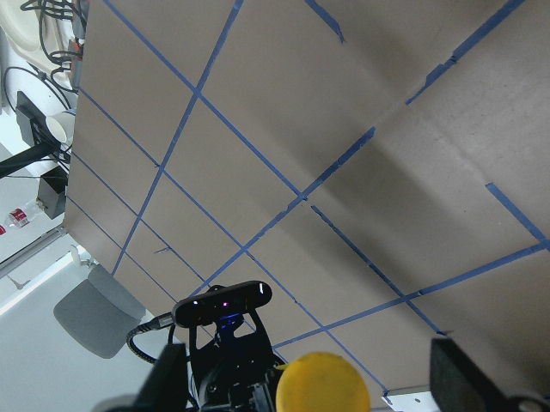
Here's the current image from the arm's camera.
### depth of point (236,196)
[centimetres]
74.1 cm, roughly.

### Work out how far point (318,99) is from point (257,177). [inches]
Straight line: 7.8 in.

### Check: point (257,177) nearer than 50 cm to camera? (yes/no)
no

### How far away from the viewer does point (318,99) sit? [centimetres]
Roughly 52.6 cm from the viewpoint.

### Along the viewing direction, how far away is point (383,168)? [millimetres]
I'd say 533 mm.

